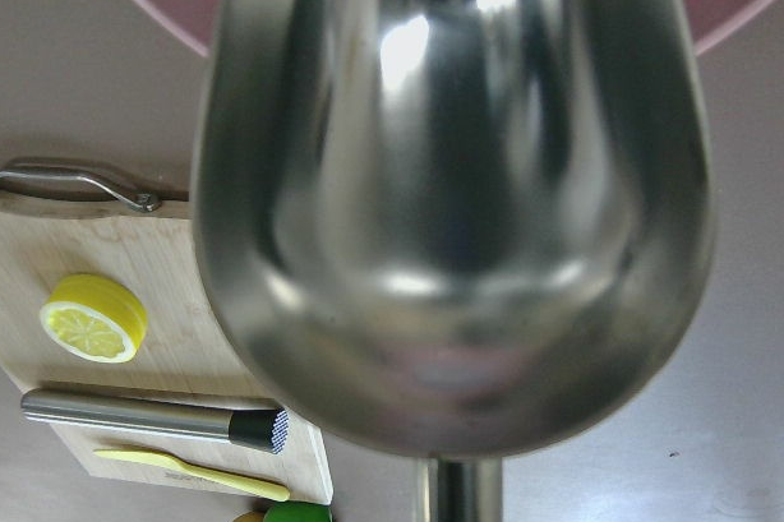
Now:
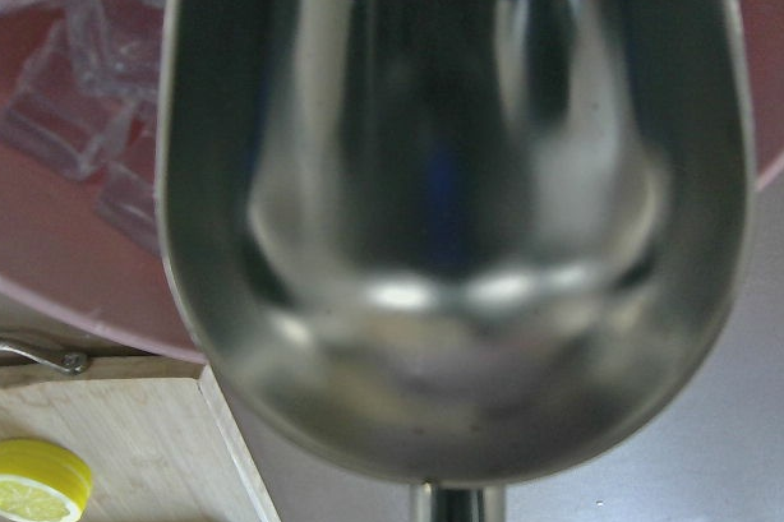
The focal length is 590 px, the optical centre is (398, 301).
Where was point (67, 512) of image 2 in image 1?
[122, 348]
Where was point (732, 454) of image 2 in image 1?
[751, 368]
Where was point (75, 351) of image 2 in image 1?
[148, 192]
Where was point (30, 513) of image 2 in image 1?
[88, 347]
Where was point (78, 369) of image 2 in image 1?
[149, 207]
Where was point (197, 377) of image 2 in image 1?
hidden
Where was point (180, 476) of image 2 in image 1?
hidden
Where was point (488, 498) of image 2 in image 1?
on the gripper
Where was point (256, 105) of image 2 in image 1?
moved
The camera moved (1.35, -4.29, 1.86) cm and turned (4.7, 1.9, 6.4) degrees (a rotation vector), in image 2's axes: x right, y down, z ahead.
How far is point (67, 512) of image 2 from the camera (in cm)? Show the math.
Match in image 1: (122, 348)
Lens distortion: small
With the camera's turn undone = (122, 348) rotated by (-4.7, -1.9, -6.4) degrees = (104, 431)
Parallax in y = 431 − 512 = -81 px
Pixels from centre = 431 − 301 = 130 px
Depth = (focal length × move down − pixels from centre × move ahead) / parallax = (590 × (-4.29) − 130 × 1.86) / (-81) = (-2531.1 − 241.8) / (-81) = -2772.9 / (-81) = 34.2 cm
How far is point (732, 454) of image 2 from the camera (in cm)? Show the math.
Match in image 1: (751, 368)
Lens distortion: small
With the camera's turn undone = (751, 368) rotated by (-4.7, -1.9, -6.4) degrees = (736, 377)
Parallax in y = 377 − 454 = -77 px
Pixels from centre = 377 − 301 = 76 px
Depth = (focal length × move down − pixels from centre × move ahead) / parallax = (590 × (-4.29) − 76 × 1.86) / (-77) = (-2531.1 − 141.36) / (-77) = -2672.46 / (-77) = 34.7 cm
